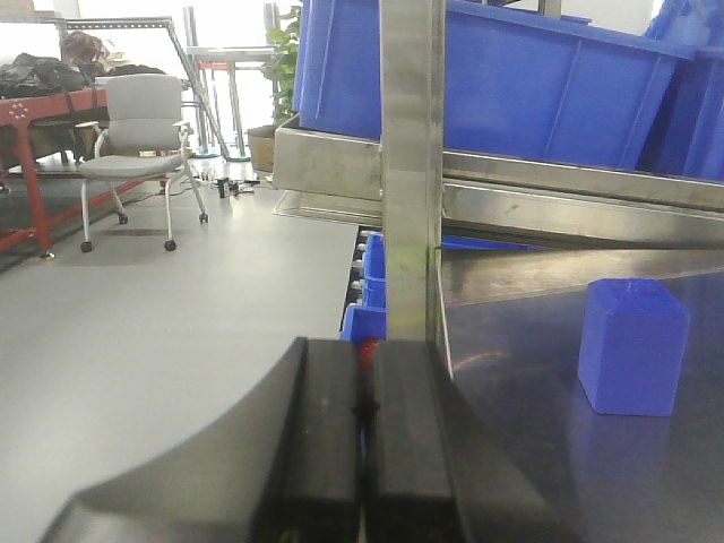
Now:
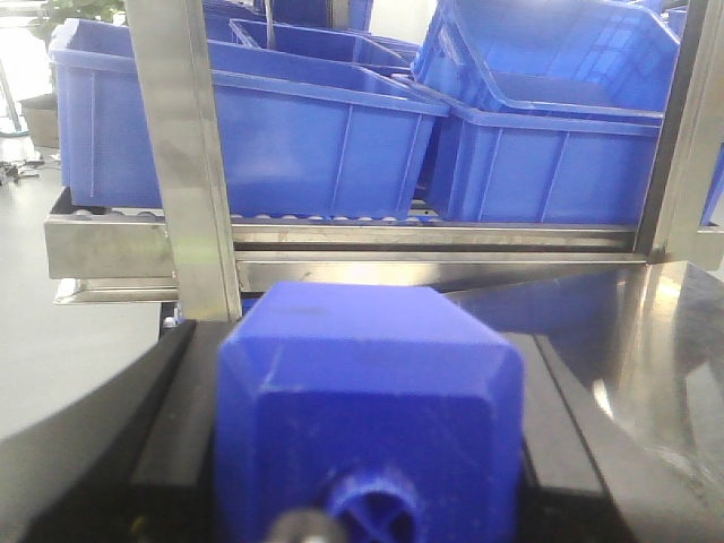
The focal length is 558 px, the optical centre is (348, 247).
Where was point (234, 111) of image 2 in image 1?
[456, 42]
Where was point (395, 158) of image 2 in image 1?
[623, 107]
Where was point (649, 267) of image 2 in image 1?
out of view
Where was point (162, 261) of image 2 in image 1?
[370, 182]
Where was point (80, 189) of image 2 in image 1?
[307, 112]
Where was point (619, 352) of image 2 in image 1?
out of view
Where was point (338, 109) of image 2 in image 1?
[565, 44]
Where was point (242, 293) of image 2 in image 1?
[443, 219]
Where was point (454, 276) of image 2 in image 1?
[689, 233]
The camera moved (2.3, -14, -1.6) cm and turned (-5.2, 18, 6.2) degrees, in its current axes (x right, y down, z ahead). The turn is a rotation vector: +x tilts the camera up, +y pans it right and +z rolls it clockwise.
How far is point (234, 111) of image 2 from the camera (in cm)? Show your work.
Same point in image 1: (456, 42)
Lens distortion: small
Without the rotation = (456, 42) rotated by (5.2, -18, -6.2) degrees = (254, -18)
Parallax in y = -18 - 111 = -129 px
Pixels from centre = -18 - 247 = -265 px
Depth = (focal length · move down - pixels from centre · move ahead) / parallax = (558 · (-14) - (-265) · (-1.6)) / (-129) = (-7812 - 424) / (-129) = -8236 / (-129) = 63.8 cm
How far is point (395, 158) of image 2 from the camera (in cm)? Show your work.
Same point in image 1: (623, 107)
Lens distortion: small
Without the rotation = (623, 107) rotated by (5.2, -18, -6.2) degrees = (416, 49)
Parallax in y = 49 - 158 = -109 px
Pixels from centre = 49 - 247 = -198 px
Depth = (focal length · move down - pixels from centre · move ahead) / parallax = (558 · (-14) - (-198) · (-1.6)) / (-109) = (-7812 - 316.8) / (-109) = -8128.8 / (-109) = 74.6 cm
